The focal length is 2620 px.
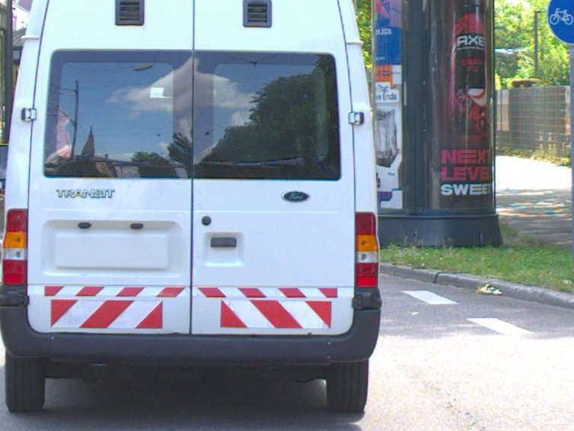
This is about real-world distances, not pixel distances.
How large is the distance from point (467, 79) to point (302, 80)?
1596 centimetres

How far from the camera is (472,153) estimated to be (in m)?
31.1

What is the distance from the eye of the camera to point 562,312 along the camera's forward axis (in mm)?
22230

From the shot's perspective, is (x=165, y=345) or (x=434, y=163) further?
(x=434, y=163)

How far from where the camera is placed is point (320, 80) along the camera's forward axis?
15215 mm

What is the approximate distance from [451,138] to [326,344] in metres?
18.5

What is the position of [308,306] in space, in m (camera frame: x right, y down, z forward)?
(0.10, 0.43, 12.65)

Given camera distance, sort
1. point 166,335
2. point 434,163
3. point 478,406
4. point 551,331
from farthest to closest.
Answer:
point 434,163
point 551,331
point 478,406
point 166,335

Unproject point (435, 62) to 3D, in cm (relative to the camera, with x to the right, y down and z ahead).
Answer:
(176, -180, 3095)

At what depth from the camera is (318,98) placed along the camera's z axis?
15.3 metres

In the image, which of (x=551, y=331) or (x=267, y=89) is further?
(x=551, y=331)

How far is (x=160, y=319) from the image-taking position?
12.7 meters

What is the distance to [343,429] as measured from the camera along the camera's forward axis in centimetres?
1330

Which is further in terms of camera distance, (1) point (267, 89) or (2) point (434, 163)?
(2) point (434, 163)

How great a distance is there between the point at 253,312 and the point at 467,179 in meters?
18.5

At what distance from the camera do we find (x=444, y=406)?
1483 cm

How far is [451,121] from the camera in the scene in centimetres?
3097

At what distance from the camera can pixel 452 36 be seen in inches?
1215

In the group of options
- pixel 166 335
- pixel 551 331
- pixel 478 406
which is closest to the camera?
pixel 166 335

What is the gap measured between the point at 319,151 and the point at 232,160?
518 millimetres

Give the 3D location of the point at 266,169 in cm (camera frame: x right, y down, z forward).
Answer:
(-12, -27, 1521)

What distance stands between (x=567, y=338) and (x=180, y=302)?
7.98 meters

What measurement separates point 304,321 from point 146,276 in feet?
2.60
